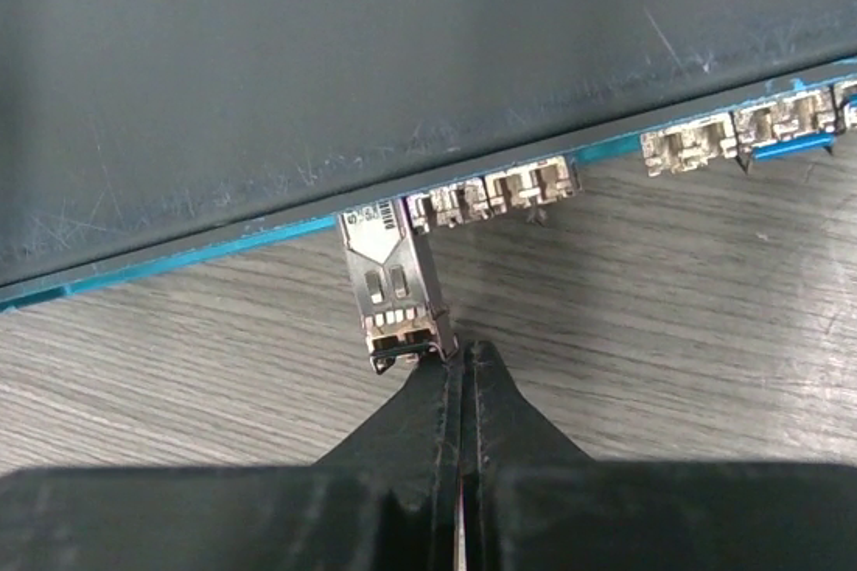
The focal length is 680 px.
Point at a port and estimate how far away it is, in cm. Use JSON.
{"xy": [680, 147], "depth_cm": 10.2}
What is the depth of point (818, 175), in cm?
12.9
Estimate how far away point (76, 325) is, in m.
0.175
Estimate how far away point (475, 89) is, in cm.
9.9
